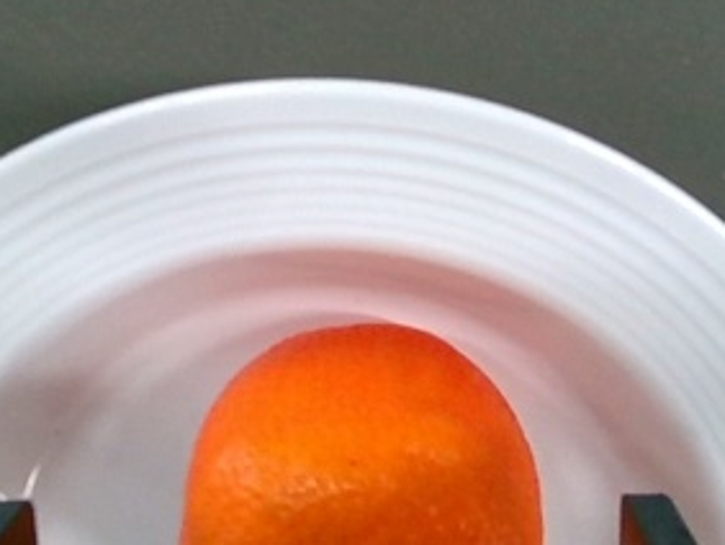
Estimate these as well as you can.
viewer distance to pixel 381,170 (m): 0.171
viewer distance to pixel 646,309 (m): 0.180
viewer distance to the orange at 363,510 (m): 0.154
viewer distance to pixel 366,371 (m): 0.167
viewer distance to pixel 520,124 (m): 0.165
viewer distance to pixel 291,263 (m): 0.186
